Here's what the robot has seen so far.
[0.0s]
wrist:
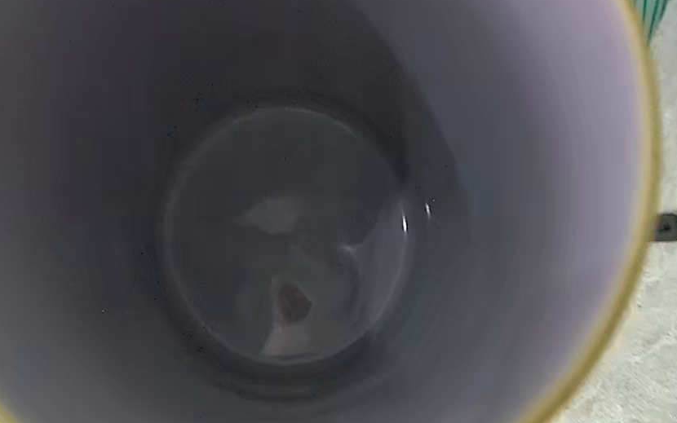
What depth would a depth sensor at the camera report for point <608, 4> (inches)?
2.3 inches.
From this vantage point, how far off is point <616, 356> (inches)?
19.5 inches.
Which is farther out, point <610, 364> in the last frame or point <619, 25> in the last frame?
Point <610, 364> in the last frame.
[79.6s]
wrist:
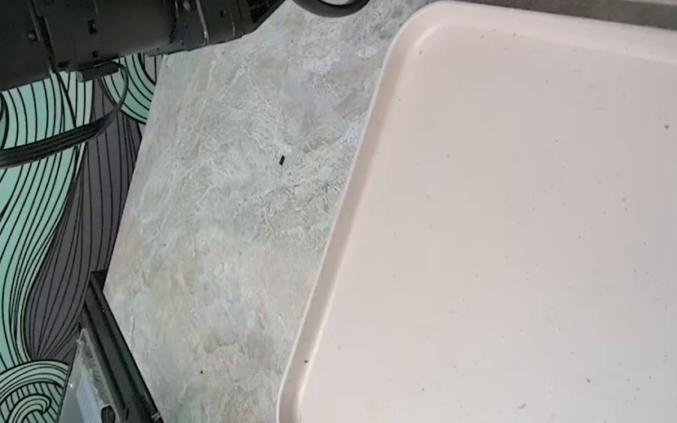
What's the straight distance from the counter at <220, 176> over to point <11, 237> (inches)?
12.8 inches.
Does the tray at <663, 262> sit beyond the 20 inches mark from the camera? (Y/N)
N.
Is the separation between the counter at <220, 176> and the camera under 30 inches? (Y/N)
Y.
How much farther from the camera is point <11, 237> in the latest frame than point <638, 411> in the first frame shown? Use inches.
6.4 inches.
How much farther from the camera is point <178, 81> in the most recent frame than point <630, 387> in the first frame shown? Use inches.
3.2 inches.
